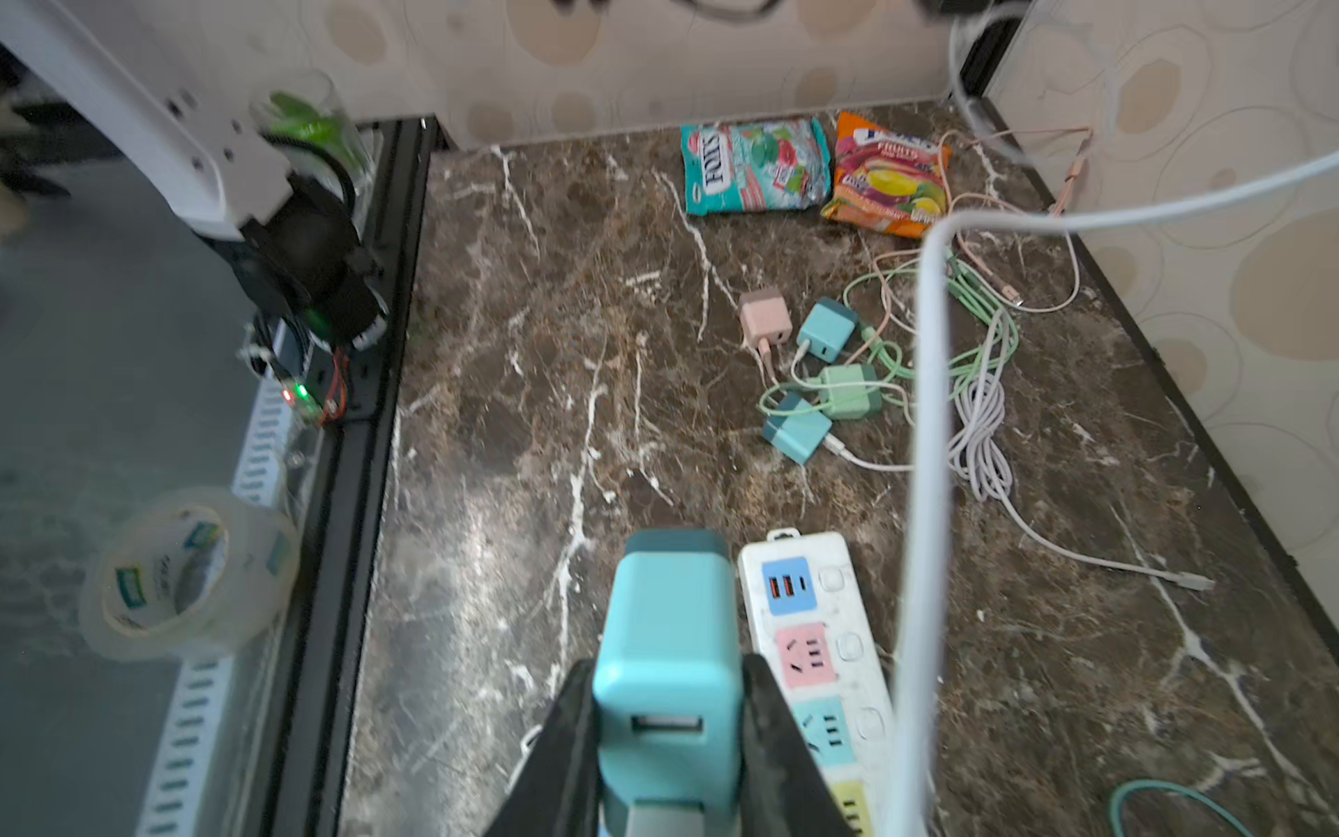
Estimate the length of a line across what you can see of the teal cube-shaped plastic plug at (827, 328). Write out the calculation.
Physical span ≈ 5.0 cm
Endpoints: (812, 352), (843, 305)
Span in pixels = sqrt((843 - 812)^2 + (352 - 305)^2) = 56 px
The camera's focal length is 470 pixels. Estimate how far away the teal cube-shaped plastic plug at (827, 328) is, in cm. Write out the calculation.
Distance from the camera = focal length * physical span / span in pixels = 470 * 5.0 / 56 = 42.0 cm
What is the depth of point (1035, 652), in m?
0.340
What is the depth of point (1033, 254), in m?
0.497
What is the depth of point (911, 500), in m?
0.388
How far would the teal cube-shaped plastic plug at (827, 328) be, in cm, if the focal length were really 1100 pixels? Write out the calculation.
Distance from the camera = focal length * physical span / span in pixels = 1100 * 5.0 / 56 = 98.2 cm
